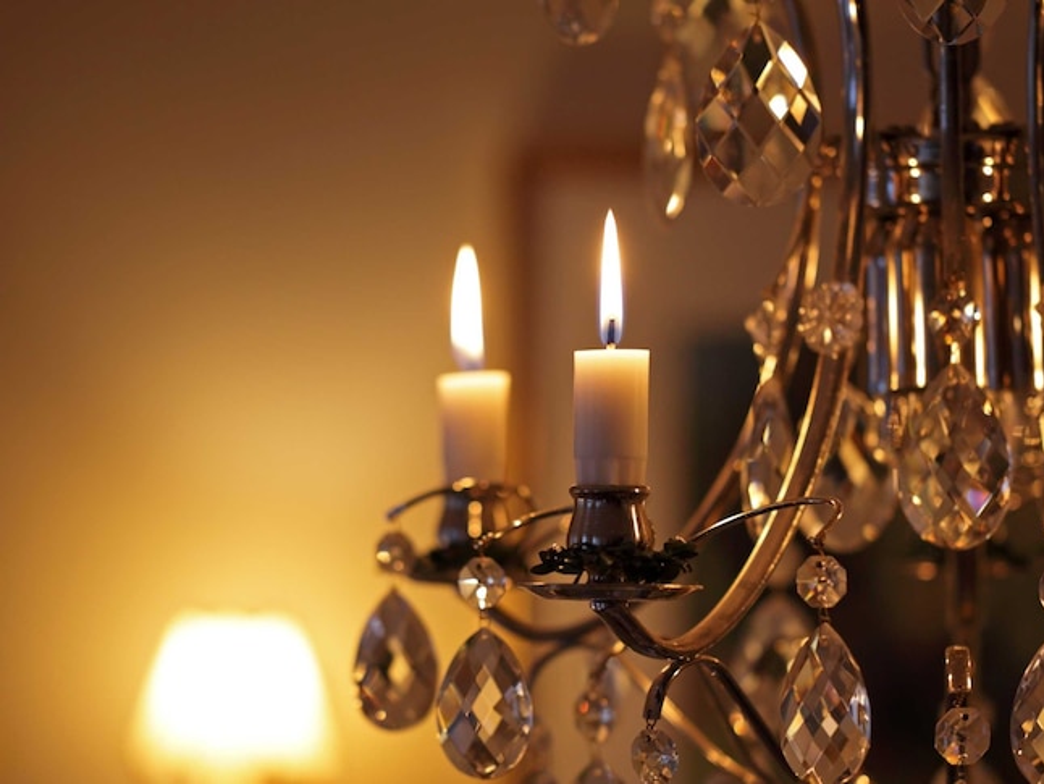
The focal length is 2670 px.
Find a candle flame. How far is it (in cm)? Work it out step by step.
Position in the image: (610, 286)
Opposite edges: (610, 210), (611, 345)
Size in the image = √((611 - 610)² + (345 - 210)²) = 135 px
True size ≈ 3.9 cm
Distance = focal length · true size / size in the image = 2670 · 3.9 / 135 = 77.1 cm
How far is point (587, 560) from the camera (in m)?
0.720
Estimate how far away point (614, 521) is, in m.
0.731
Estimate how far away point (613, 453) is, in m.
0.736
